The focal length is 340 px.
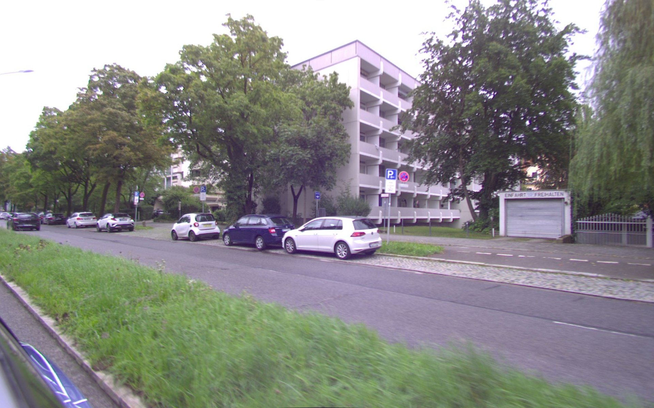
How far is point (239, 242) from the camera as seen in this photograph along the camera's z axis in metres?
15.5

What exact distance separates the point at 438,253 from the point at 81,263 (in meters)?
10.7

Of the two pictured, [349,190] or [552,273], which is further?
[349,190]

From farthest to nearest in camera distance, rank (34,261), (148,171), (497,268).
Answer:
(148,171) > (497,268) > (34,261)

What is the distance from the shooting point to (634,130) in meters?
12.3

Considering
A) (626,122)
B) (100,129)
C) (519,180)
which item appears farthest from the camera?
(100,129)

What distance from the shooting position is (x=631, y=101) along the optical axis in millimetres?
11332

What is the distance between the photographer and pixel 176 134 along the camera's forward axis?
63.1 feet

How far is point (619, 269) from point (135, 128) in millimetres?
37635

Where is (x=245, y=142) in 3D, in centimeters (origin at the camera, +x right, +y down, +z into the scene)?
(-452, -344, 1998)

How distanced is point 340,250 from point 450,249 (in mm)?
4900

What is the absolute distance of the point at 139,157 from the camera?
31.7 m

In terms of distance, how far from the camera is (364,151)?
1122 inches

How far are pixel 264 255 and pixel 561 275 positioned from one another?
30.4 feet

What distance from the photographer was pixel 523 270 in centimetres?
935

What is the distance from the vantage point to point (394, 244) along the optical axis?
1380 cm

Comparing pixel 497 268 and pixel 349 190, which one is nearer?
pixel 497 268

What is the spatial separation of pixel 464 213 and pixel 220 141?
34755 millimetres

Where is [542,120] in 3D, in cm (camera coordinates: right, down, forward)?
(1274, -464, 1967)

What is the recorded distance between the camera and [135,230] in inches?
1145

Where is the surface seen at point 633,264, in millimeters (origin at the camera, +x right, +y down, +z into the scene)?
(8750, 1694, 9546)

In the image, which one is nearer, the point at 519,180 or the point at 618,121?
the point at 618,121

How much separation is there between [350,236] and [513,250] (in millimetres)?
6761
